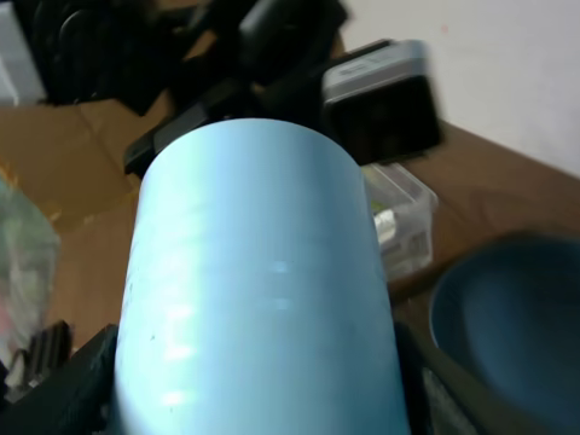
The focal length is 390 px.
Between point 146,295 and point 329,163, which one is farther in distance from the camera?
point 329,163

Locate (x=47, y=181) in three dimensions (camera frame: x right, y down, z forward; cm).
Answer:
(-55.0, -8.1, 83.7)

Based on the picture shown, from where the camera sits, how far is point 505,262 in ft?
1.384

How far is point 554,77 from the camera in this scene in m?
0.483

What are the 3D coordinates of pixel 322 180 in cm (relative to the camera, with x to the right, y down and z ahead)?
(0.8, -0.9, 10.1)

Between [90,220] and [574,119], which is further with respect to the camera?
[90,220]

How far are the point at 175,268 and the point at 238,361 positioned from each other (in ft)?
0.084

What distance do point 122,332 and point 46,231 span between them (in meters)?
0.999

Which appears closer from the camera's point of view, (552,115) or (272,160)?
(272,160)

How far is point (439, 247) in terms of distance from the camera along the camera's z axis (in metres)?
0.510

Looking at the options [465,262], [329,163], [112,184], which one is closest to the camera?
[329,163]

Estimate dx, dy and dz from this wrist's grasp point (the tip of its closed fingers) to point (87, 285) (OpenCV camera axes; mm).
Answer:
(-368, 93, 602)

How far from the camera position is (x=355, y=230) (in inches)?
3.95

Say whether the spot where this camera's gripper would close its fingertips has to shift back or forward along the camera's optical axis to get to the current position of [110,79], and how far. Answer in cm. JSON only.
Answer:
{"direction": "forward", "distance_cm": 10.1}

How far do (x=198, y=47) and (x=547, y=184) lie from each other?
0.498 meters

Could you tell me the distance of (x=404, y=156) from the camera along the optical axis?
6.71 inches

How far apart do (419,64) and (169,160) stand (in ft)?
0.328

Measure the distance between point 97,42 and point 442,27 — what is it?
567mm

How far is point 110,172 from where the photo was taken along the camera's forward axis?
2.885ft

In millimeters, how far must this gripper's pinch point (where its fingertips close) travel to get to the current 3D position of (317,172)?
49

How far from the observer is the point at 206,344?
7.4 centimetres

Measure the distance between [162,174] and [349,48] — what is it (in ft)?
2.949

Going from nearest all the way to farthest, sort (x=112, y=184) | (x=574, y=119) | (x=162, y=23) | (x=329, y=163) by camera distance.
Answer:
(x=329, y=163) → (x=162, y=23) → (x=574, y=119) → (x=112, y=184)

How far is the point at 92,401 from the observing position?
0.077 meters

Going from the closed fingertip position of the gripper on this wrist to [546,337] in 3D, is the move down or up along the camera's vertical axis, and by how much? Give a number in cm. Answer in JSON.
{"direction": "down", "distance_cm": 7.6}

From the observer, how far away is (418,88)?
0.148 metres

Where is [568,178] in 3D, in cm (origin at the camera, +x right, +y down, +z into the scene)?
(35.2, -5.0, 53.2)
